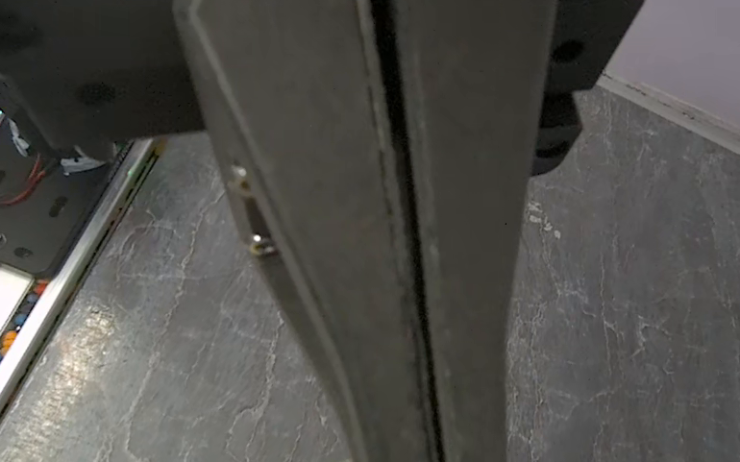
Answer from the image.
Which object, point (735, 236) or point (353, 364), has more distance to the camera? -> That would be point (735, 236).
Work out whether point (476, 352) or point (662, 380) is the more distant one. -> Point (662, 380) is further.
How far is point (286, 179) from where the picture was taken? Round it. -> It's about 8 cm away.
